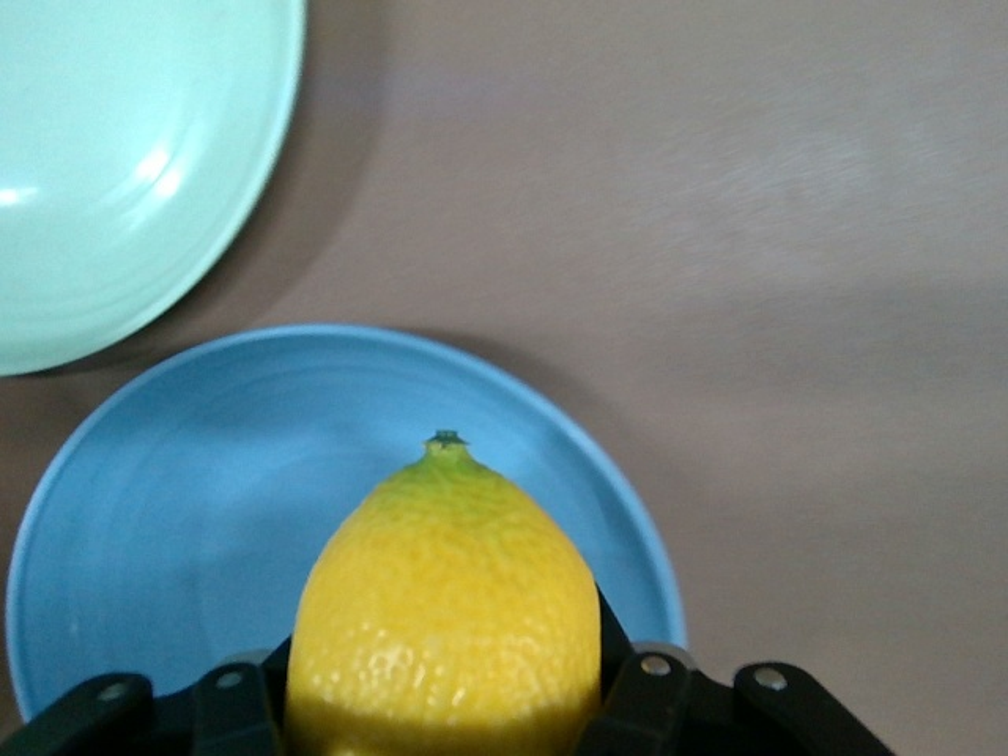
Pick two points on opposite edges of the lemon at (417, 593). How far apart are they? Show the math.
Physical size ≈ 5.4 cm
Opposite edges: (303, 593), (596, 593)
Size in the image = 596 - 303 = 293 px
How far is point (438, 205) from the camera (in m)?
0.18
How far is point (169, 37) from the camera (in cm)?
17.9
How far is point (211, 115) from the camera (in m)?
0.18
